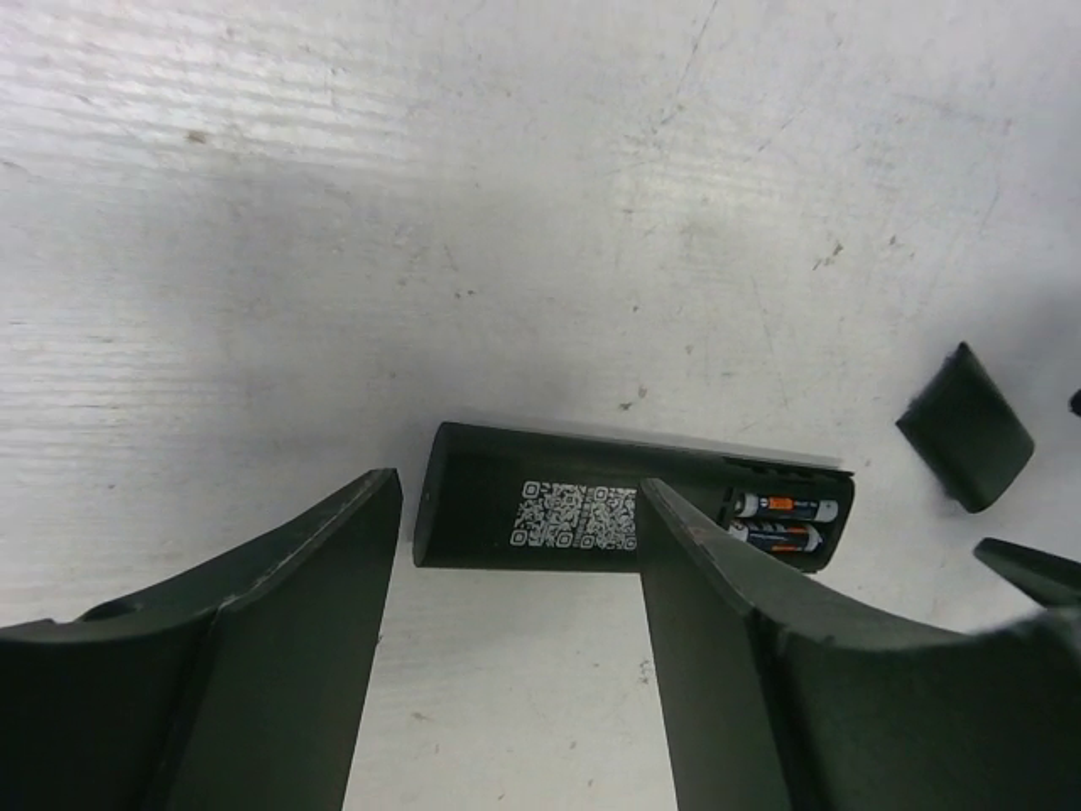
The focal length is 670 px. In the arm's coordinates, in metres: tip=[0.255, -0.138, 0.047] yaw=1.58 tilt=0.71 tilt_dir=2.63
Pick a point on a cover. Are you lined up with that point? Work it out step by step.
Cover: at (965, 424)
Where the gripper would land, going straight down: (486, 460)
Error right in the image ~ 0.190 m
Error up in the image ~ -0.014 m (measured in the arm's xy plane; from this camera angle, the point appears above the landing spot)
Image right, in the arm's axes = (cos(yaw), sin(yaw)) = (cos(1.58), sin(1.58)) = (-0.009, 1.000)
Image up, in the arm's axes = (-sin(yaw), cos(yaw)) = (-1.000, -0.009)
Move = error right * image right + error up * image up = 0.190 * (-0.009, 1.000) + (-0.014) * (-1.000, -0.009) = (0.012, 0.190) m
Goal = tip + move = (0.255, -0.138) + (0.012, 0.190) = (0.267, 0.052) m
Distance to move = sqrt(0.012**2 + 0.190**2) = 0.190 m
Lined up (within 0.02 m)? 0.190 >= 0.02, so no
